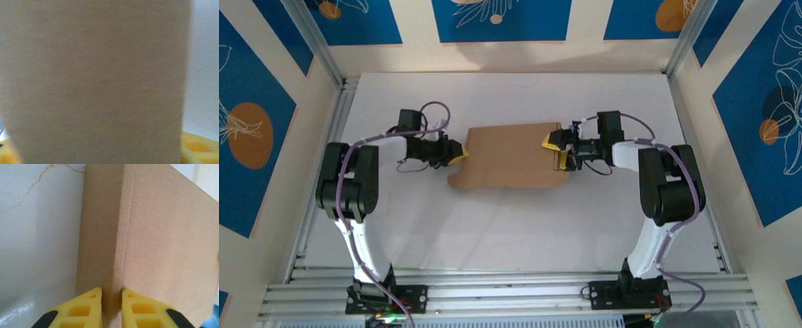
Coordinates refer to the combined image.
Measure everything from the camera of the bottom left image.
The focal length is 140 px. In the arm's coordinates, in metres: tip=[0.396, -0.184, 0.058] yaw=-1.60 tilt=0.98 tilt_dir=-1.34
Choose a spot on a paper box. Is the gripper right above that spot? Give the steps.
Paper box: at (161, 249)
Spot straight below the gripper: (83, 284)
Gap right in the picture: about 0.052 m
Gap up in the picture: about 0.024 m
Picture right, in the arm's axes = (cos(yaw), sin(yaw)) = (cos(-1.60), sin(-1.60)) = (-0.029, -1.000)
Picture up, in the arm's axes = (-sin(yaw), cos(yaw)) = (1.000, -0.029)
Move = gap right * picture right + gap up * picture up = 0.052 * (-0.029, -1.000) + 0.024 * (1.000, -0.029) = (0.022, -0.053) m
New position = tip + move = (0.396, -0.184) + (0.022, -0.053) = (0.418, -0.237) m
Distance to move = sqrt(0.022^2 + (-0.053)^2) = 0.057 m
Lined up (within 0.02 m)? 0.057 >= 0.02, so no
